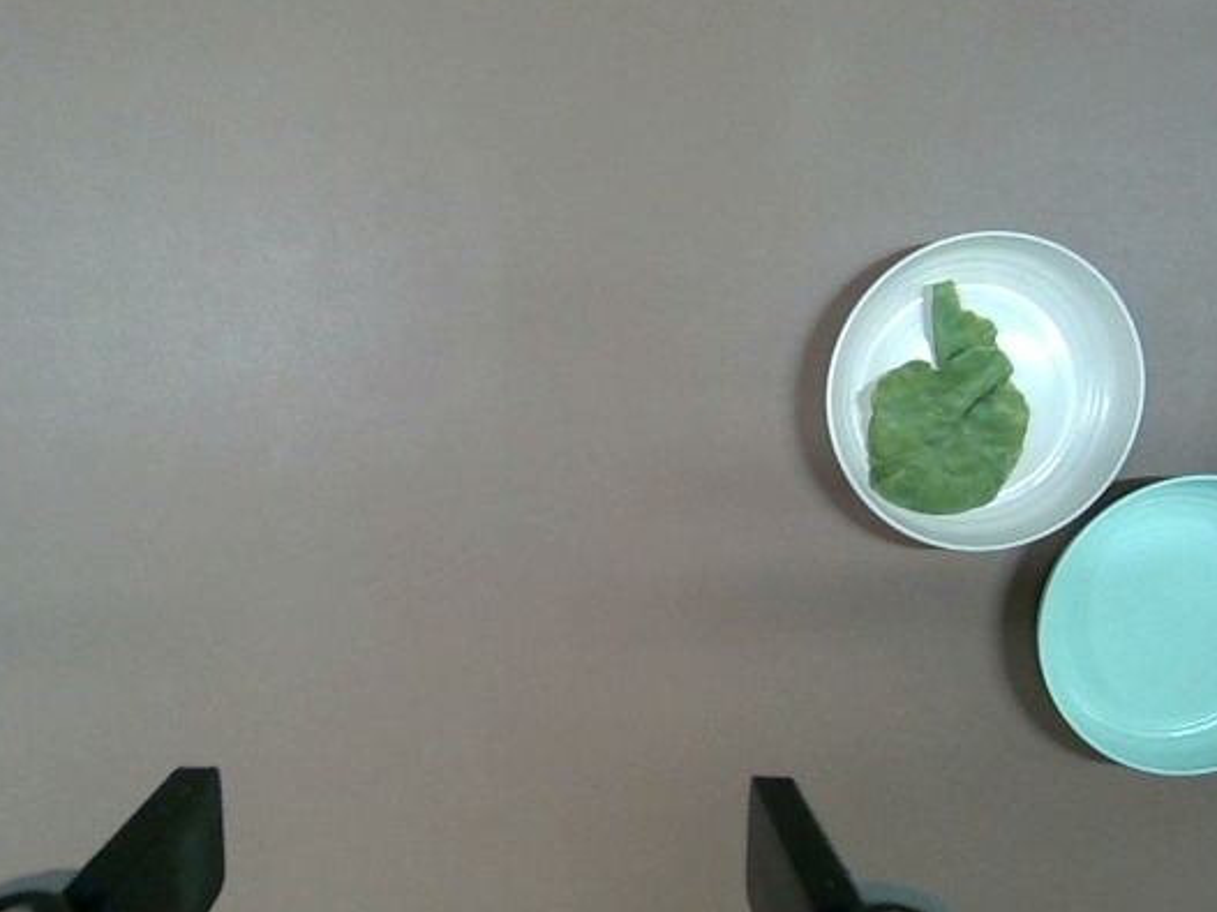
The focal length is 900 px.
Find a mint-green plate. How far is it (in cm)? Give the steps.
Pixel: (1160, 599)
Opposite edges: (1156, 483), (1156, 772)
Size in pixels = 772 − 483 = 289 px
Actual size ≈ 19.2 cm
Distance = focal length × actual size ÷ size in pixels = 900 × 19.2 ÷ 289 = 59.8 cm
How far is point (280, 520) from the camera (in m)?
0.587
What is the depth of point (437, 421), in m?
0.579
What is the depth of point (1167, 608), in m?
0.585
